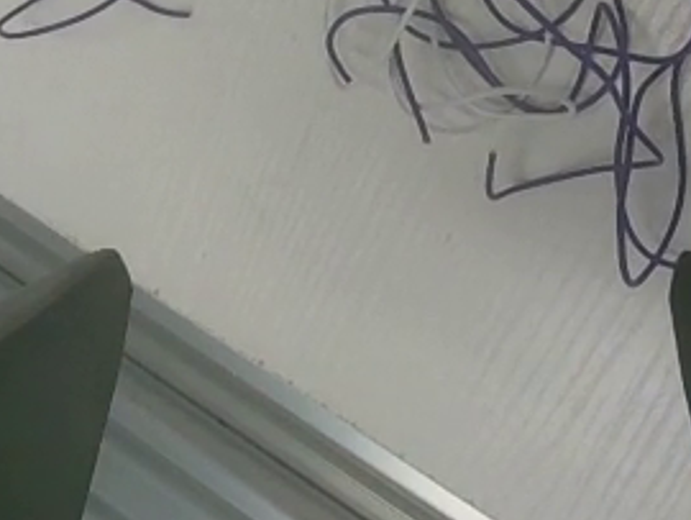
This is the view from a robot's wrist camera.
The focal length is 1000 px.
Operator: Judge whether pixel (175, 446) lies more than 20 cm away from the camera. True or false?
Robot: True.
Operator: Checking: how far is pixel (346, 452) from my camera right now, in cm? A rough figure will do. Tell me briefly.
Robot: Looks like 33 cm.
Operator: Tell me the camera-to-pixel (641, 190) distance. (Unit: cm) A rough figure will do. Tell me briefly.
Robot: Roughly 27 cm from the viewpoint.
